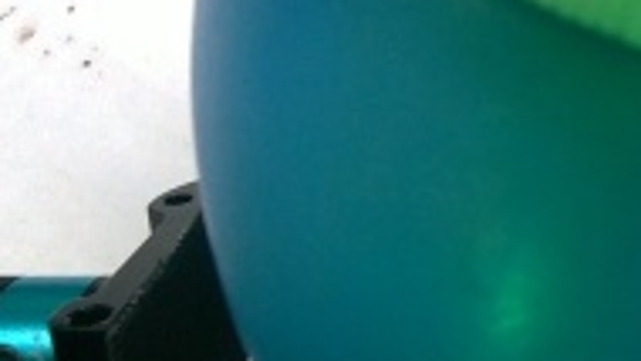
The surface at <18, 79> appears at a camera distance of 238 mm.
Measured from the camera, the surface at <11, 48> is 243 mm away.
The direct distance between the surface at <92, 1> and the surface at <136, 75> works out to 32 mm.
The surface at <136, 224> is at a depth of 216 mm.
The direct distance between the surface at <187, 18> and the surface at <99, 18> works out to 27 mm.
The surface at <136, 75> has a depth from the camera of 235 mm.
In this image, the depth of the surface at <187, 18> is roughly 242 mm.
